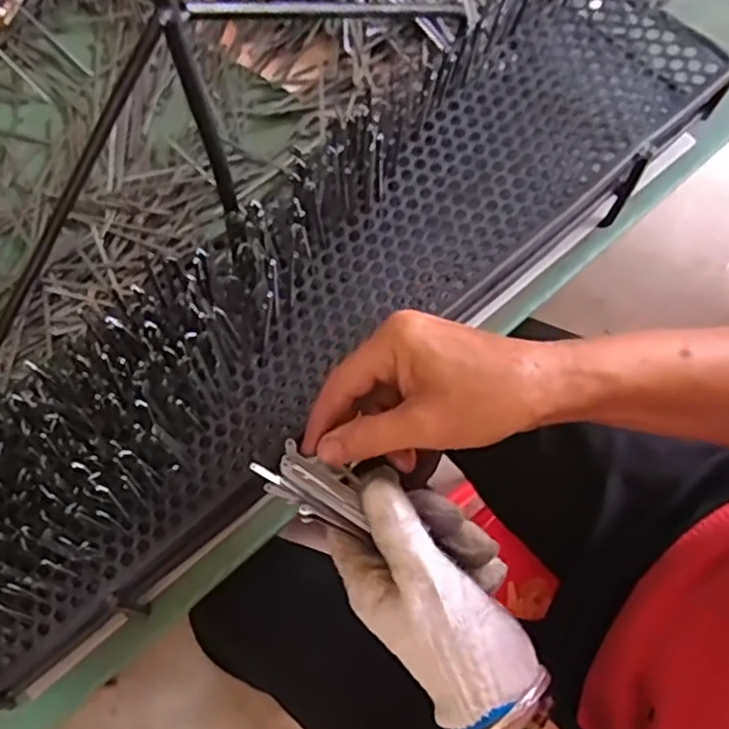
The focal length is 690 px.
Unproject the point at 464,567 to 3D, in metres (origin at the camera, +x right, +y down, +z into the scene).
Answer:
(0.051, 0.105, 0.358)

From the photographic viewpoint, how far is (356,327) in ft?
1.420

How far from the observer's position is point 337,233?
0.465m

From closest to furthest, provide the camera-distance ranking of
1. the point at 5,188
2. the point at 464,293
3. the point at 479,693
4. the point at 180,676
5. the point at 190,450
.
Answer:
the point at 479,693 → the point at 190,450 → the point at 464,293 → the point at 5,188 → the point at 180,676

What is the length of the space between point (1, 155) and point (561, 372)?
0.497 metres

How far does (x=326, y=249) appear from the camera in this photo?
461 millimetres

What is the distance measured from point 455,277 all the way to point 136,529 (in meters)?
0.247

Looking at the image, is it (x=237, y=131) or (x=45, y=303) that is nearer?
(x=45, y=303)

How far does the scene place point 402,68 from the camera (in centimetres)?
62.0

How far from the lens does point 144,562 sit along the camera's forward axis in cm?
37.0

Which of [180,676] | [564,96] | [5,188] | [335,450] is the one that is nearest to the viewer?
[335,450]

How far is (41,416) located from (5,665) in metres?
0.143

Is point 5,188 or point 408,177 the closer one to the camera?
point 408,177

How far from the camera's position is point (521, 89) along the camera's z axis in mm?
507

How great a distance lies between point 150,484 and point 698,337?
29.4cm

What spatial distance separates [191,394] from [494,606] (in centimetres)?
21.1

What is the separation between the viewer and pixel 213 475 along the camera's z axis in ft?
1.316

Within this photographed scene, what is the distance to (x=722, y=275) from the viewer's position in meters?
1.320

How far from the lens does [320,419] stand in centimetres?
36.4

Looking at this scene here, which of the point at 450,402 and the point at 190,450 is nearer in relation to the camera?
the point at 450,402

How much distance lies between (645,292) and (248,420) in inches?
43.32

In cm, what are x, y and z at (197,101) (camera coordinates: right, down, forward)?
(-8.8, -13.5, 37.2)

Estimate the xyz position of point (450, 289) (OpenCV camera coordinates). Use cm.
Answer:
(5.1, -4.4, 44.8)
